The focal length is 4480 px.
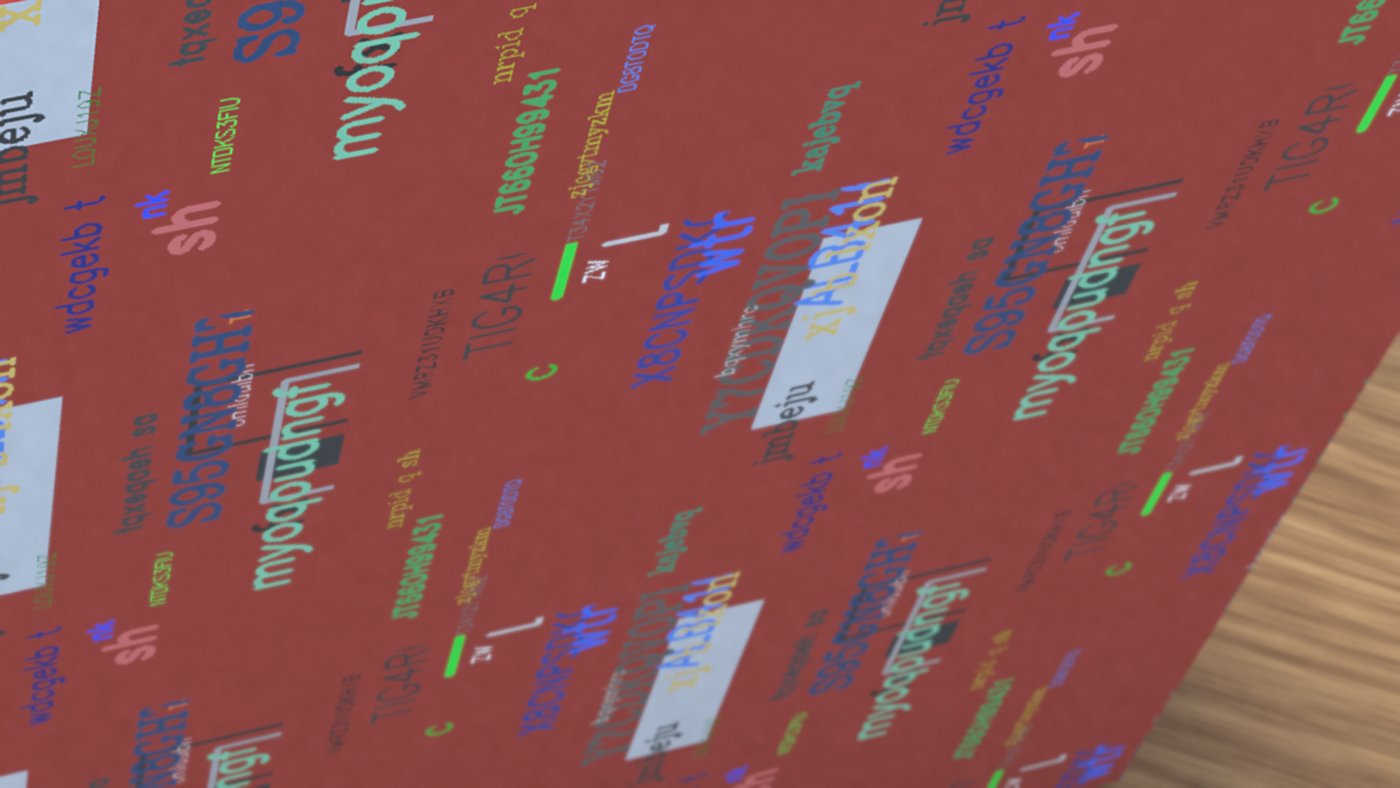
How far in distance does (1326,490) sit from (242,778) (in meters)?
0.220

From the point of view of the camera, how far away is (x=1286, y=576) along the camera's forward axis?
0.710 metres

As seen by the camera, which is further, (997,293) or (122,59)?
(997,293)

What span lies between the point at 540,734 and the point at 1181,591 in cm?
9.5

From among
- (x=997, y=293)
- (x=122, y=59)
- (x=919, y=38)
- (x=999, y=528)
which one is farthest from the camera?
(x=999, y=528)

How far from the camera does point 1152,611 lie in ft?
2.052

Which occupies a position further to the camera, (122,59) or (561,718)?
(561,718)

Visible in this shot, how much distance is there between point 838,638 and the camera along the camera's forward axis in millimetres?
595

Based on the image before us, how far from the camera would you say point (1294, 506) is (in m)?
0.717

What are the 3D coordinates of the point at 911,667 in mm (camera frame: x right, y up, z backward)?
(29, -38, -614)

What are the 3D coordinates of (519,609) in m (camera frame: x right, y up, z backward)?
(-0.022, -0.027, -0.552)

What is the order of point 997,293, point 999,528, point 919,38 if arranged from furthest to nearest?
point 999,528, point 997,293, point 919,38

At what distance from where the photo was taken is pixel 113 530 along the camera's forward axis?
495 millimetres

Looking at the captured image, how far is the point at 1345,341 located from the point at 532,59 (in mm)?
163

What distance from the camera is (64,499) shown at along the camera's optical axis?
1.588 ft

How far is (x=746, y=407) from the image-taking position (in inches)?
20.49

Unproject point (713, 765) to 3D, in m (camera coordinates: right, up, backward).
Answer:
(0.002, -0.052, -0.623)

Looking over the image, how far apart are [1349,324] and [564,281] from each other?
0.125 meters

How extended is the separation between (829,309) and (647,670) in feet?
0.308

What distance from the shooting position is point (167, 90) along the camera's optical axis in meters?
0.416

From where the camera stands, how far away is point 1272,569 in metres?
0.711

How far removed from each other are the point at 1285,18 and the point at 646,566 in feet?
0.392

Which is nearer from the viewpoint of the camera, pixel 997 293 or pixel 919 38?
pixel 919 38
